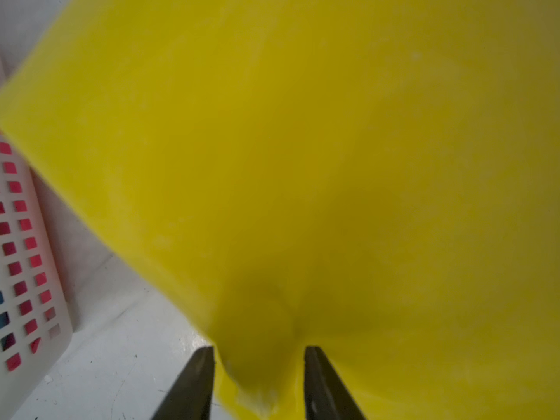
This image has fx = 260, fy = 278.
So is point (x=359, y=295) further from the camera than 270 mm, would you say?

nope

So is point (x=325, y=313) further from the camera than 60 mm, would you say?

yep

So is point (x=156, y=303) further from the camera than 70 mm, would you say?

yep

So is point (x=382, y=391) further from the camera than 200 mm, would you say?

nope

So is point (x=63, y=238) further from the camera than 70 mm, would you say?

yep

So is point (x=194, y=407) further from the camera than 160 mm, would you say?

nope

